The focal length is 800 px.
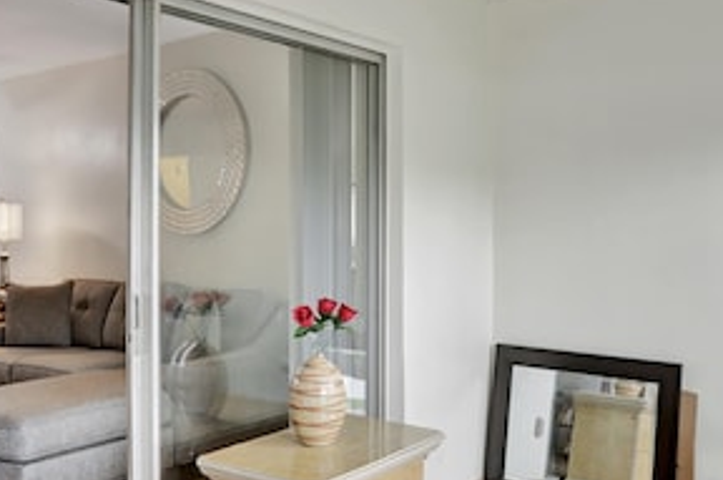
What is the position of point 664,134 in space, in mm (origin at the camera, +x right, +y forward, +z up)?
(1323, 3414, 461)

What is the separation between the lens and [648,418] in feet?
11.3

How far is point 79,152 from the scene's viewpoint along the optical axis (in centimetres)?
591

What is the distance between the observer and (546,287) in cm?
379

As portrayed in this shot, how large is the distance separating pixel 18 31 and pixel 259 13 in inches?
105

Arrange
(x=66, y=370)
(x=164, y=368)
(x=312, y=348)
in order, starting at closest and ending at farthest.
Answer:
(x=164, y=368) → (x=312, y=348) → (x=66, y=370)

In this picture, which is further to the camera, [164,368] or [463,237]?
[463,237]

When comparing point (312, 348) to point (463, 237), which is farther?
point (463, 237)

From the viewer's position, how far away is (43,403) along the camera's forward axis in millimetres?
3669

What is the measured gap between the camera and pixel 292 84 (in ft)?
10.0

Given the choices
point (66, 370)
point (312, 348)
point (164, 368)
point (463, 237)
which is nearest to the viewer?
point (164, 368)

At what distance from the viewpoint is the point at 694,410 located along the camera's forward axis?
11.0ft

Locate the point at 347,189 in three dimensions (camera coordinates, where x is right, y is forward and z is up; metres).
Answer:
(-0.05, 3.33, 0.21)

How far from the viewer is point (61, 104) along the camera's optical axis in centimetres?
599

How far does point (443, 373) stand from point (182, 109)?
5.68 ft

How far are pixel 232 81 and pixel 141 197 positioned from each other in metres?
0.58

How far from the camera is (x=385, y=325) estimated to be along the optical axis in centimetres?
339

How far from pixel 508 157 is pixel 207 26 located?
1.77m

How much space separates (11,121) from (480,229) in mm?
4258

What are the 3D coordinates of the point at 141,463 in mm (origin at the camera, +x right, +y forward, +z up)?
(-656, 2480, -671)

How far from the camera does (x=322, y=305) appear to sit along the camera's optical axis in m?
2.77

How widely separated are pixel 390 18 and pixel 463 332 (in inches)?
58.2

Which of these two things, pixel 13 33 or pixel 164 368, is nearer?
pixel 164 368
